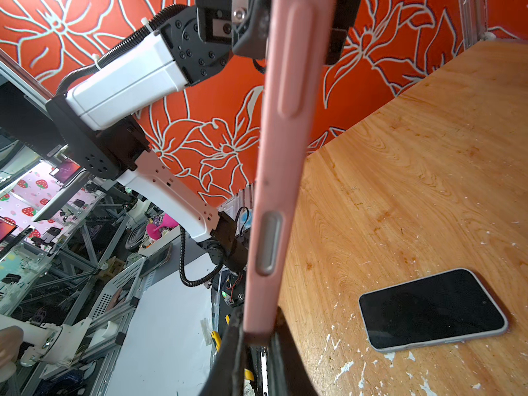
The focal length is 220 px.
Toward the dark-screened phone seen at (433, 309) in the image: is the case seen at (285, 154) moved up or down? Down
which direction does the dark-screened phone seen at (433, 309) need to be dragged to reach the case seen at (285, 154), right or left? Left
Moving the case seen at (285, 154) so it sits at the dark-screened phone seen at (433, 309): farther from the camera, or closer to the camera? Farther
